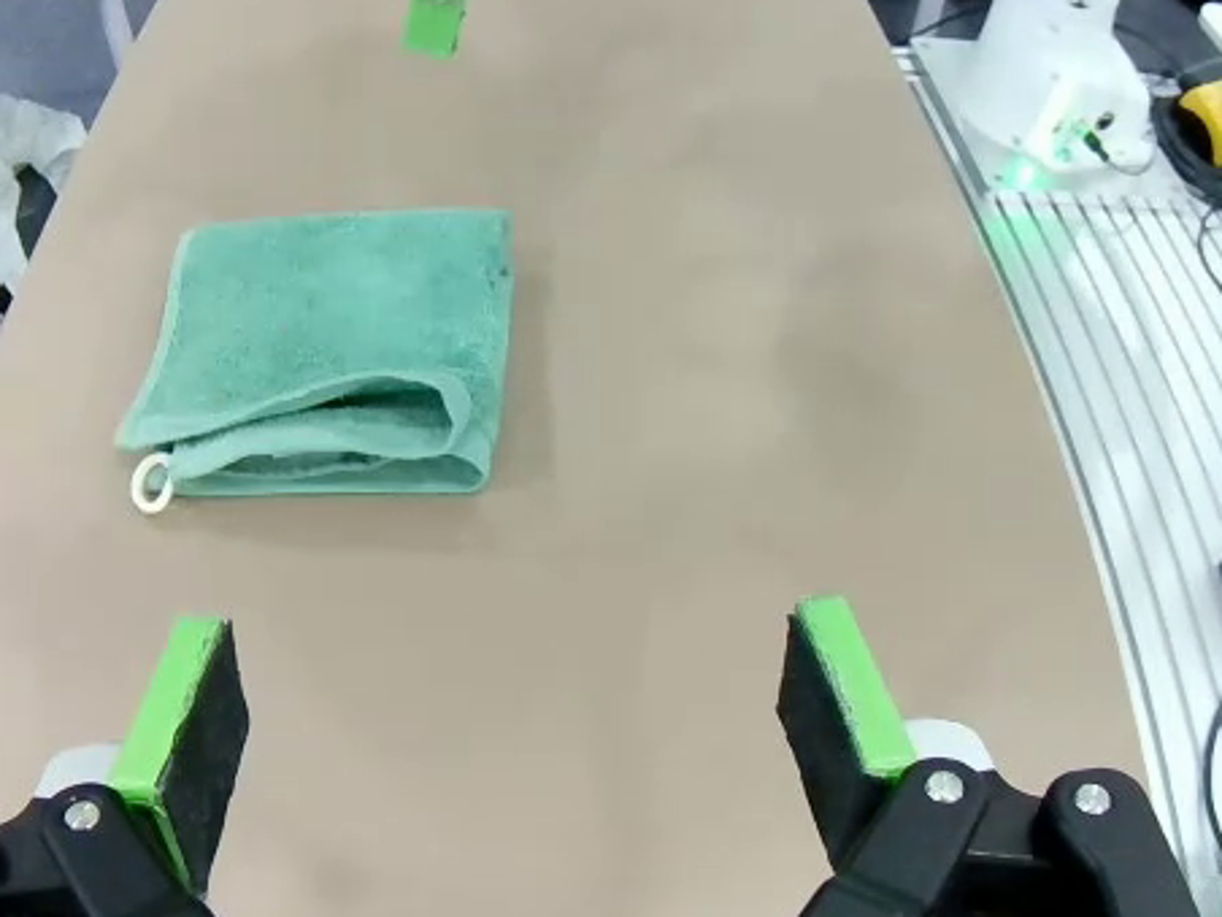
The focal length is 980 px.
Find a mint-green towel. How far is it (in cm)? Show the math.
Location: (331, 361)
Endpoints: (151, 368), (507, 346)
Size in the image = √((507 − 151)² + (368 − 346)²) = 357 px
Real size ≈ 19.4 cm
Depth = focal length × real size ÷ size in the image = 980 × 19.4 ÷ 357 = 53.3 cm
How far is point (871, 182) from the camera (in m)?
0.60
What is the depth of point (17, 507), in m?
0.46
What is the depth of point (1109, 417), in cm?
64.2
